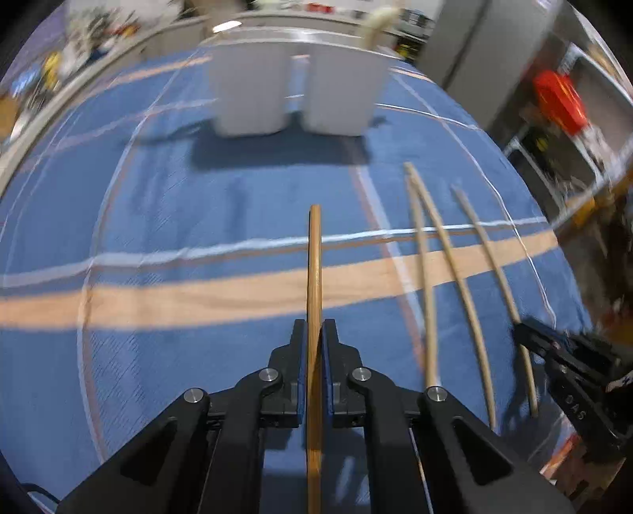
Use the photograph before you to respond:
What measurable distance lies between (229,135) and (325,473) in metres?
0.25

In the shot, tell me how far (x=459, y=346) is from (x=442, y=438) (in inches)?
4.24

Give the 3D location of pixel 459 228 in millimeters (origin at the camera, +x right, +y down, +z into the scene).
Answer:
(124, -31, 182)

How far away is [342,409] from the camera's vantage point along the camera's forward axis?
6.7 centimetres

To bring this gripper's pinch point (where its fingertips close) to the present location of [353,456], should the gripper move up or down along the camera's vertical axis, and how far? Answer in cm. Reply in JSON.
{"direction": "down", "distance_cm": 6.9}

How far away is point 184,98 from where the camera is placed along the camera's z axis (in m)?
0.21

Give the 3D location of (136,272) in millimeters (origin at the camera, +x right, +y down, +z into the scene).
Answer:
(-111, 5, 122)

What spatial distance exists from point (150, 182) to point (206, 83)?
0.642 feet

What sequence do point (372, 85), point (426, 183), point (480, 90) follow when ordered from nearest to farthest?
point (372, 85) < point (426, 183) < point (480, 90)

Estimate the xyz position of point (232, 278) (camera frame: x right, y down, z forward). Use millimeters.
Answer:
(-47, 8, 133)

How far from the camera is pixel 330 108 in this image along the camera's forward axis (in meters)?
0.17

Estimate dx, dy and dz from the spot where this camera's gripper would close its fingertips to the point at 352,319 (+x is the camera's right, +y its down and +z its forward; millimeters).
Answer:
(21, -3, 4)

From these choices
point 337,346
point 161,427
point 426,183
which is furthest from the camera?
point 426,183

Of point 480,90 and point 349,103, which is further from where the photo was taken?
point 480,90

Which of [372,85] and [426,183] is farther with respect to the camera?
[426,183]

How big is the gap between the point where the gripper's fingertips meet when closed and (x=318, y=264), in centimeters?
3.7

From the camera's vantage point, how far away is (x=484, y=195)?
214 mm

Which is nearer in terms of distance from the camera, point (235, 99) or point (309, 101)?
point (235, 99)

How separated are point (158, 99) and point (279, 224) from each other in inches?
10.41

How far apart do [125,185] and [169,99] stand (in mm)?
155

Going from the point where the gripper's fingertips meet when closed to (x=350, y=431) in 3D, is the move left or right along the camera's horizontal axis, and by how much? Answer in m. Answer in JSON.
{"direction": "right", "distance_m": 0.019}

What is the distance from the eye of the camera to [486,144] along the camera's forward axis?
11.18 inches

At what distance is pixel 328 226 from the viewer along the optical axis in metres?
0.16

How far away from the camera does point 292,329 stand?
0.415ft

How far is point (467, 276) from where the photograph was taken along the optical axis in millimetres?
162

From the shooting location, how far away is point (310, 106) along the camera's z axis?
0.567 ft

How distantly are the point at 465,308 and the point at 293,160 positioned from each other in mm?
173
